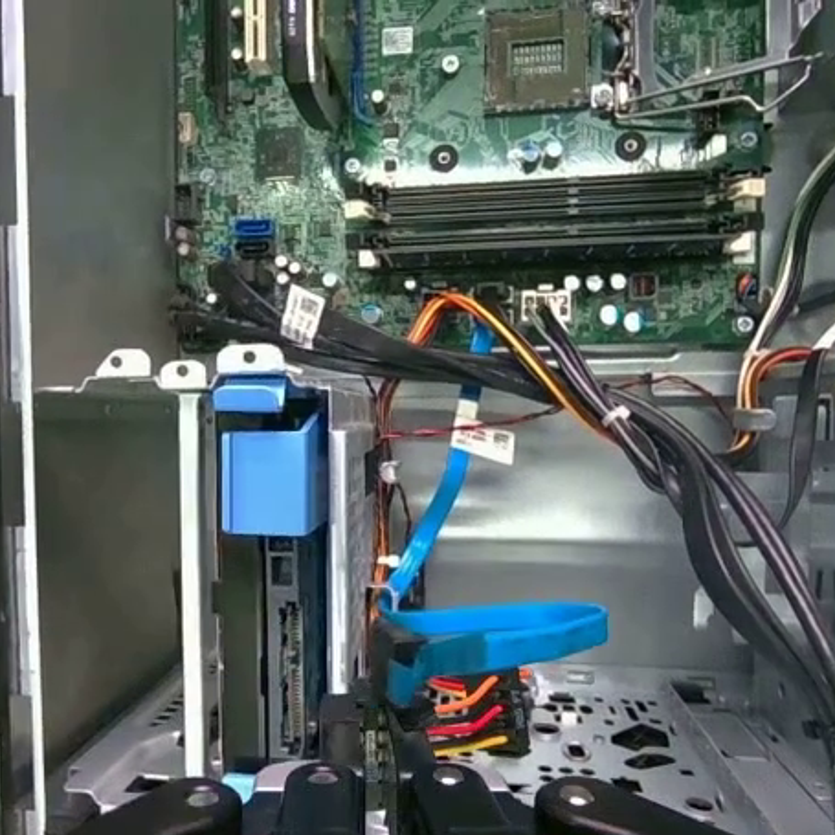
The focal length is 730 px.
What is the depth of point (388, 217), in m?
0.307
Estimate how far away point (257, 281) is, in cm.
30.2
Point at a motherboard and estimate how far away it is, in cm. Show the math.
Position in the image: (386, 155)
Edges: (178, 173), (762, 173)
Size in pixels = 762 - 178 = 584 px
Actual size ~ 24.2 cm
Distance from the camera = focal length * actual size / size in pixels = 730 * 24.2 / 584 = 30.2 cm
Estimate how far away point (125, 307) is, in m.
0.271
